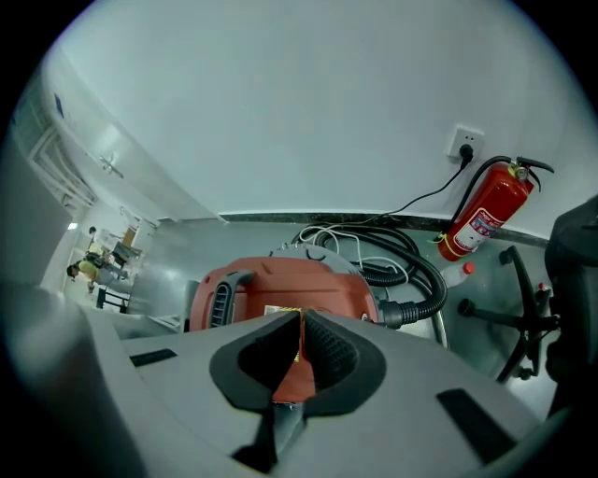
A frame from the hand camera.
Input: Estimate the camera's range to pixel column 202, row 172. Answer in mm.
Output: 618 mm.
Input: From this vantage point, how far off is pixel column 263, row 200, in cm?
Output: 71.8 cm.
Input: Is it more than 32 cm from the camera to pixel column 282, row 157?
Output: Yes.
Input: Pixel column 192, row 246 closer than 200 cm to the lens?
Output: Yes.
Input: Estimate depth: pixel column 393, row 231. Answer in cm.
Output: 55.2 cm.
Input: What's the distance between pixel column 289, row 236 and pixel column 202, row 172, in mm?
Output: 587 mm.
